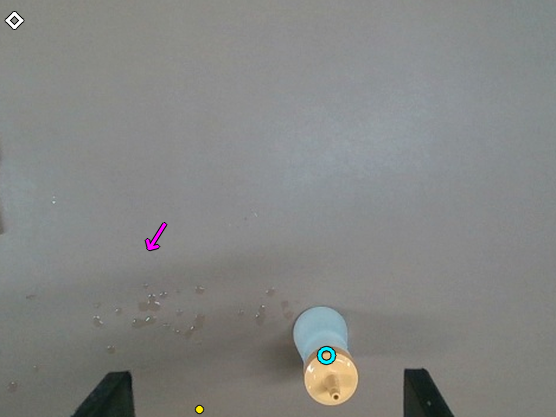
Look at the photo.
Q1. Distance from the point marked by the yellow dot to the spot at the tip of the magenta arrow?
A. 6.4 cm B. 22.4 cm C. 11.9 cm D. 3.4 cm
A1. B

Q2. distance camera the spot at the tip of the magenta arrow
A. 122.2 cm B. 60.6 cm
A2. B

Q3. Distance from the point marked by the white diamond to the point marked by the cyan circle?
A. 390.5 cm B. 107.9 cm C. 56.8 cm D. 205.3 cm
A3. C

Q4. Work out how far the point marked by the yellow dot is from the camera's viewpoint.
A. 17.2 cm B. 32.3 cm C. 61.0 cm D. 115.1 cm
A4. C

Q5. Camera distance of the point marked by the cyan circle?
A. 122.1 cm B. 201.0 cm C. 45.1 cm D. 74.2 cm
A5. C

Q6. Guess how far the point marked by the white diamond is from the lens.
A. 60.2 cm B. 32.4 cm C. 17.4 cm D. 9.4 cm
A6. A

